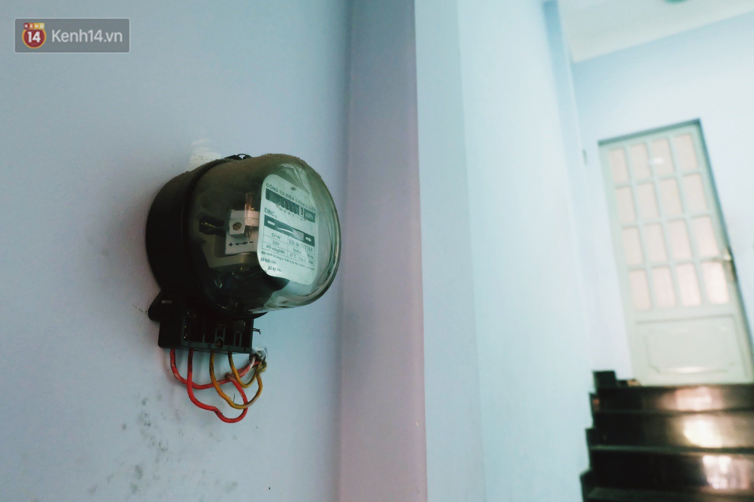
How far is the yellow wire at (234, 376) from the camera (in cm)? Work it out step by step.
Edge pixels: (231, 353), (231, 407)
Real size: about 5.3 cm
Apparent size = 407 - 353 = 54 px
Focal length: about 500 px
Depth = focal length * real size / apparent size = 500 * 5.3 / 54 = 49.1 cm
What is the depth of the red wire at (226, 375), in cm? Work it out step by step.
Edge pixels: (172, 372), (253, 377)
Real size: about 7.7 cm
Apparent size = sqrt((253 - 172)^2 + (377 - 372)^2) = 81 px
Depth = focal length * real size / apparent size = 500 * 7.7 / 81 = 47.5 cm
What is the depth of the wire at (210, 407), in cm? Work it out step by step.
Edge pixels: (187, 371), (246, 415)
Real size: about 6.9 cm
Apparent size = sqrt((246 - 187)^2 + (415 - 371)^2) = 74 px
Depth = focal length * real size / apparent size = 500 * 6.9 / 74 = 46.6 cm
